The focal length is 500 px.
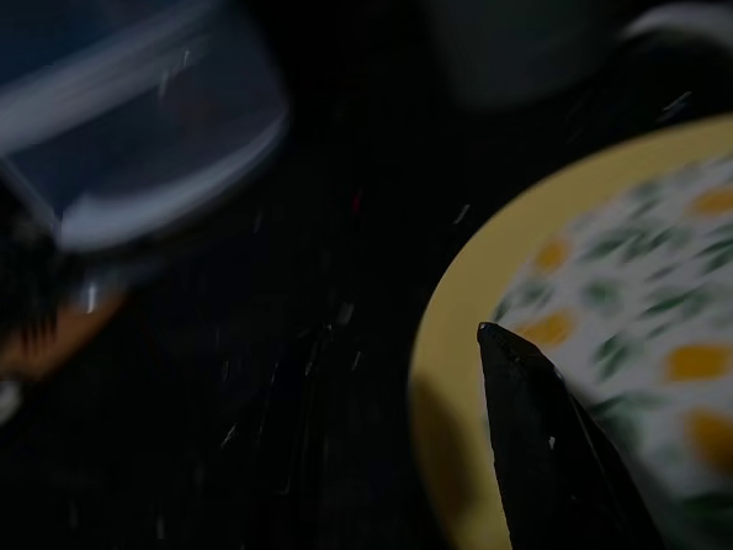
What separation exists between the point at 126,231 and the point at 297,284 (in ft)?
0.66

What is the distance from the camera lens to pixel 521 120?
29.5 centimetres

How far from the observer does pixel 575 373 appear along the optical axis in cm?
13.4

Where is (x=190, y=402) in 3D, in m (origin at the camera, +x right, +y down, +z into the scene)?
(-0.073, 0.053, 0.205)

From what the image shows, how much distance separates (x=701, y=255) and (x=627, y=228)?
0.092 ft

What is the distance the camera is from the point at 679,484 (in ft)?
0.35

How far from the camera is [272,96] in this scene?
40.2 cm

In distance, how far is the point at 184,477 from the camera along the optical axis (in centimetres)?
17.4

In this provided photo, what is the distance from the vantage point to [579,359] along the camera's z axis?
13.8cm

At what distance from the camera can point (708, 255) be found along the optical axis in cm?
14.9

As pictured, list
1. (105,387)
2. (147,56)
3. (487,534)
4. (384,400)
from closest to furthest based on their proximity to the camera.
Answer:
(487,534) < (384,400) < (105,387) < (147,56)

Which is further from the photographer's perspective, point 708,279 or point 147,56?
point 147,56

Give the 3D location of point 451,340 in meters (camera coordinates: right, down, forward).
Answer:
(0.029, 0.023, 0.172)

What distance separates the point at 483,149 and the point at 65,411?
0.828 ft

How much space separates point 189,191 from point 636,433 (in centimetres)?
33.4

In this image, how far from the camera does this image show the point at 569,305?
157 millimetres

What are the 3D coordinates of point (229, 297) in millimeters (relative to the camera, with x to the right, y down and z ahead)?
(-71, 12, 258)

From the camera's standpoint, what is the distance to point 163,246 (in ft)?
1.12

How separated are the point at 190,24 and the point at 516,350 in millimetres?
340

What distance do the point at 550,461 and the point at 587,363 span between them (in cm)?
7.2

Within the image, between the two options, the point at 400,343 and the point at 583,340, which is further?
the point at 400,343

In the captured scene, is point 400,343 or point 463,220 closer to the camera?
point 400,343

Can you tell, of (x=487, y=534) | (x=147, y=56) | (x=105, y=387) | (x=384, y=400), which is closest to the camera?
(x=487, y=534)
